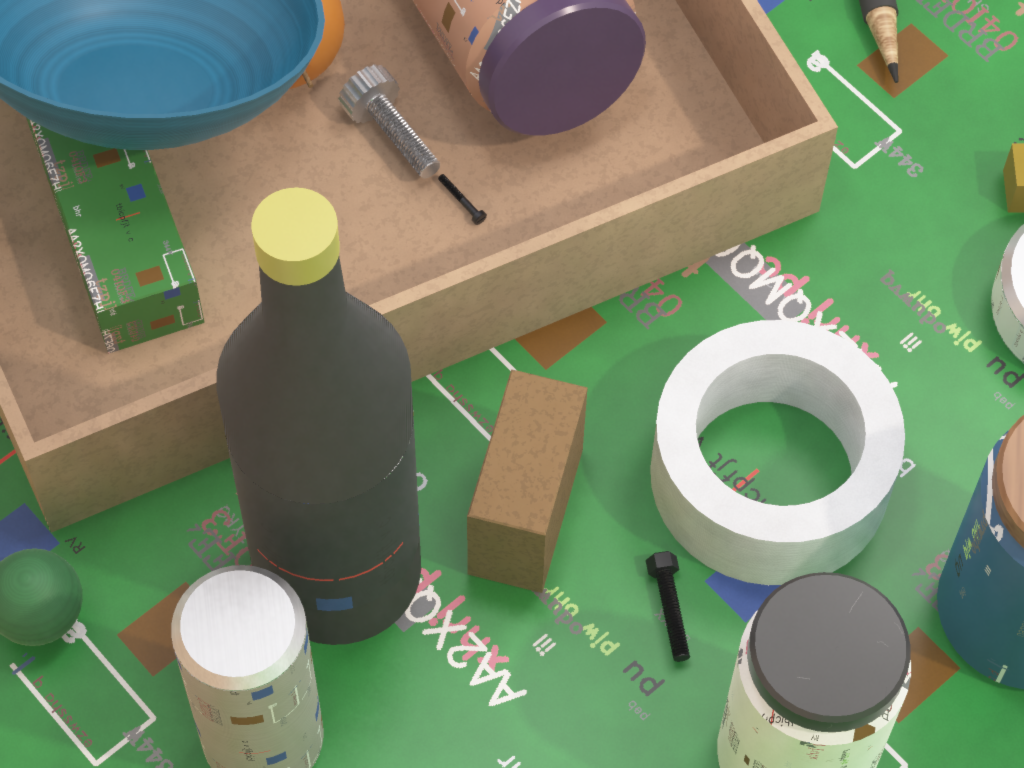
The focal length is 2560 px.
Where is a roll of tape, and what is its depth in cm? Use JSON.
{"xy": [803, 383], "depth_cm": 118.1}
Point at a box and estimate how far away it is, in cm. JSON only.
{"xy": [526, 480], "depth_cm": 111.2}
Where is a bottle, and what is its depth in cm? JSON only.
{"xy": [322, 430], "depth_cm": 97.1}
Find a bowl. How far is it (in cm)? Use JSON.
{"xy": [152, 65], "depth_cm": 121.3}
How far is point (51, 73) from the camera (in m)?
1.20
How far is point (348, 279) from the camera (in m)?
1.23
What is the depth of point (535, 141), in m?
1.27
